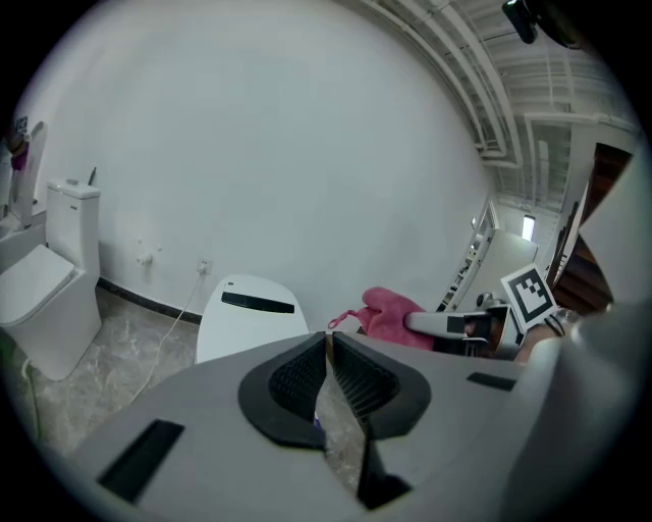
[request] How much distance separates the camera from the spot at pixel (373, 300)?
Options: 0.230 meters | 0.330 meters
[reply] 0.230 meters
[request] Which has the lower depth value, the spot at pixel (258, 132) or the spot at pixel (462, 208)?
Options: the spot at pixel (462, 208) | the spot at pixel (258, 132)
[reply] the spot at pixel (258, 132)
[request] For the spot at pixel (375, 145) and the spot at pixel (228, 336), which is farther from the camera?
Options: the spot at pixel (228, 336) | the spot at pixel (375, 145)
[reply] the spot at pixel (375, 145)
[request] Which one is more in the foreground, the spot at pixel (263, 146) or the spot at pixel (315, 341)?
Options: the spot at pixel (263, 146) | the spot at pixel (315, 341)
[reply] the spot at pixel (315, 341)
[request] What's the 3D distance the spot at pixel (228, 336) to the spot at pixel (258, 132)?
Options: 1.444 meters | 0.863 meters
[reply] 0.863 meters
